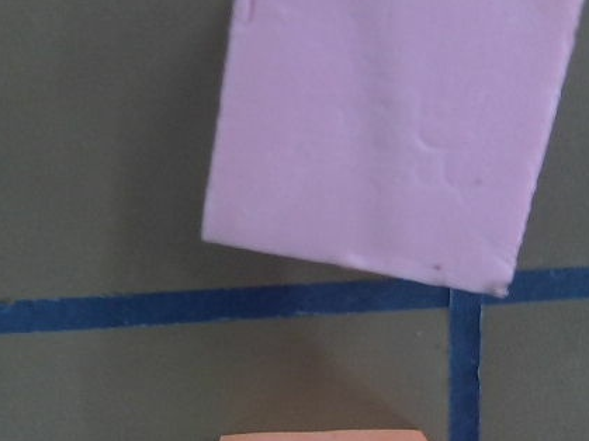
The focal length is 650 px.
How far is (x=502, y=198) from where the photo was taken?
126 mm

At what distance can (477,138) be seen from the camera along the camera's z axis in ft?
0.405

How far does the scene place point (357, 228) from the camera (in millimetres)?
125

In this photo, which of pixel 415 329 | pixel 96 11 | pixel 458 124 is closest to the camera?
pixel 458 124

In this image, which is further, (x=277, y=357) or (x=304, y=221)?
(x=277, y=357)

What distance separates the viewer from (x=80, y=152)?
17.5 cm

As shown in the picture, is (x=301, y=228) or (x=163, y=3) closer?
(x=301, y=228)

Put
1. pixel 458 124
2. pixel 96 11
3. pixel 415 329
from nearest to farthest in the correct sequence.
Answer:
pixel 458 124 → pixel 96 11 → pixel 415 329

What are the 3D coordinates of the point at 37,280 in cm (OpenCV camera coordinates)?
(-7.1, 1.7, 17.9)

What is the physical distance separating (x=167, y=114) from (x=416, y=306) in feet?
0.291

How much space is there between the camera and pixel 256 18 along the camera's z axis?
116mm

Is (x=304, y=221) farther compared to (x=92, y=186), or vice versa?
(x=92, y=186)

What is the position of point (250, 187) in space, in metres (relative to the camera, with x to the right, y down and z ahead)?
(-0.008, -0.006, 0.122)

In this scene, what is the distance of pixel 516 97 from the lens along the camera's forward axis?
12.3 cm

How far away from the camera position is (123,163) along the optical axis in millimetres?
176

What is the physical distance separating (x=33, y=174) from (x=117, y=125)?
0.026 meters

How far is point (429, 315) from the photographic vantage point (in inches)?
7.51

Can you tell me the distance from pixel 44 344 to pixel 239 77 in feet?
0.353

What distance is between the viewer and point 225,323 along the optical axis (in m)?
0.186

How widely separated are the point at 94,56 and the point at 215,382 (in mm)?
96

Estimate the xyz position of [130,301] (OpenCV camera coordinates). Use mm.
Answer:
(-46, 23, 182)

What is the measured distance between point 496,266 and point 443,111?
1.26 inches

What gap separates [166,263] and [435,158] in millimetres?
88
